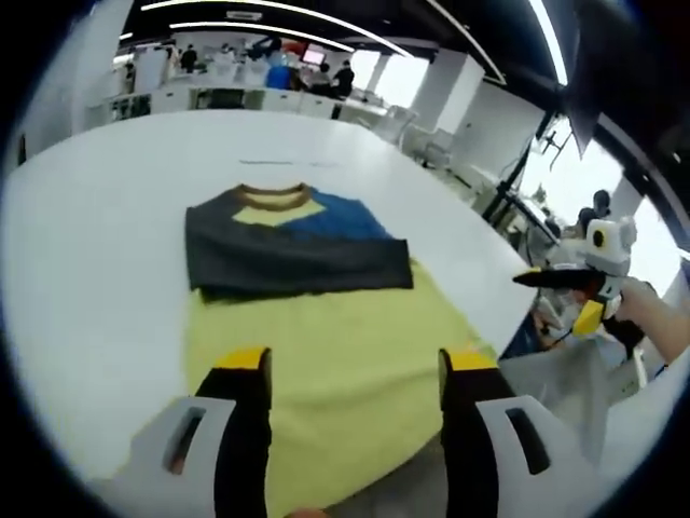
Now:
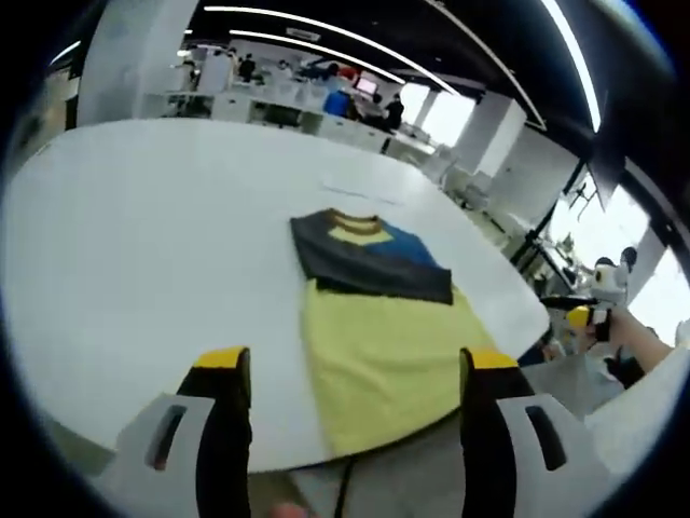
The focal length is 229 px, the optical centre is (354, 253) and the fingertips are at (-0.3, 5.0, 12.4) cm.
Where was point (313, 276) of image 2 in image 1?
[196, 286]
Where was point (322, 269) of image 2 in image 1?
[212, 272]
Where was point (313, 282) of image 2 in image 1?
[195, 294]
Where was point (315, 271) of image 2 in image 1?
[199, 278]
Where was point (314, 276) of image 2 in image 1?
[198, 286]
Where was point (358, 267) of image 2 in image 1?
[269, 258]
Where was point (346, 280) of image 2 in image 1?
[244, 282]
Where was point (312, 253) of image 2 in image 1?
[205, 251]
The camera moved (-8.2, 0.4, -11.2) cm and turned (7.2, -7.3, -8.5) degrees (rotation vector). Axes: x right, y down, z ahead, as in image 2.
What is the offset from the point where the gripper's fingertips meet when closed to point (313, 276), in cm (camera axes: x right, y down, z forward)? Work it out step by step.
Same point in image 1: (196, 286)
Lens distortion: too large to triangulate
Estimated depth ≈ 32.4 cm
Right of the camera = (x - centre x) * depth / focal length = (313 - 354) * 32.4 / 229 = -5.8 cm
Down from the camera = (y - centre y) * depth / focal length = (276 - 253) * 32.4 / 229 = 3.3 cm
From the fingertips = (right, down, depth) - fingertips = (-5.8, 3.3, 32.4) - (-0.3, 5.0, 12.4) = (-5.5, -1.7, 20.0) cm
Between the fingers? no
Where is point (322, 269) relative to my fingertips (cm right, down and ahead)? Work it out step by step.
Same point in image 1: (212, 272)
Lens distortion: too large to triangulate
Estimated depth ≈ 34.4 cm
Right of the camera = (x - centre x) * depth / focal length = (322 - 354) * 34.4 / 229 = -4.8 cm
Down from the camera = (y - centre y) * depth / focal length = (269 - 253) * 34.4 / 229 = 2.4 cm
From the fingertips = (right, down, depth) - fingertips = (-4.8, 2.4, 34.4) - (-0.3, 5.0, 12.4) = (-4.5, -2.6, 22.0) cm
Between the fingers? no
